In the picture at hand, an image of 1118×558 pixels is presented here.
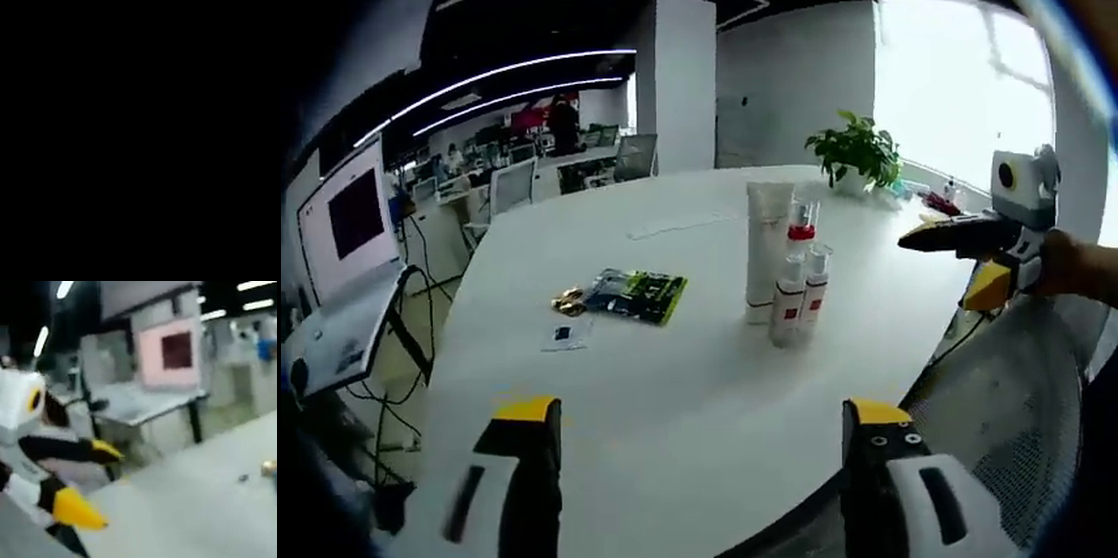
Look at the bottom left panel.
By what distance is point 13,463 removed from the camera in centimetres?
23.8

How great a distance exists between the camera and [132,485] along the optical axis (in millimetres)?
607

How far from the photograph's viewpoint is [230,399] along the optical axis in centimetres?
366.7

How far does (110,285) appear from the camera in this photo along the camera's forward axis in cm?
97.1

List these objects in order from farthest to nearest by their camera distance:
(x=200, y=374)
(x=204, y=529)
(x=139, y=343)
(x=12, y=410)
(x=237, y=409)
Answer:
(x=237, y=409)
(x=139, y=343)
(x=200, y=374)
(x=204, y=529)
(x=12, y=410)

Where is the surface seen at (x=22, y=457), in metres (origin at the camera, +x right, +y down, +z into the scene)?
(-0.120, 0.033, 0.250)

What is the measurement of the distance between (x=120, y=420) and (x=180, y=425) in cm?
135.5

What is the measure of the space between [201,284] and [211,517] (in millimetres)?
510

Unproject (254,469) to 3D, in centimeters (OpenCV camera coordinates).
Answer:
(24.0, 10.6, 51.3)

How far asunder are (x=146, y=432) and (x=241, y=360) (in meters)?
1.876

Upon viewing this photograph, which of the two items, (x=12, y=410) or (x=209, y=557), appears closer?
(x=12, y=410)

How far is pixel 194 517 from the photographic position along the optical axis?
420 mm

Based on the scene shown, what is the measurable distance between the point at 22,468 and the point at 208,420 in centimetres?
333.0

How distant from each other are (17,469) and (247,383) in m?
3.593

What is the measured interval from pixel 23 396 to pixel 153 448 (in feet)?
5.884

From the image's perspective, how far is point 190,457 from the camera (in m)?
0.672

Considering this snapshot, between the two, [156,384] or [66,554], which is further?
[156,384]

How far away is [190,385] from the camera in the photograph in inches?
31.39

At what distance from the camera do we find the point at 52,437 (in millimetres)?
323

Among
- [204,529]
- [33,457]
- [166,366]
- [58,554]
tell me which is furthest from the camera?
[166,366]

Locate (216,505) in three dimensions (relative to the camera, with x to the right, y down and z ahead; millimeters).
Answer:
(131, 149, 432)

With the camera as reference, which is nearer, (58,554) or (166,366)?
(58,554)

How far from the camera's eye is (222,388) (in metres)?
3.685
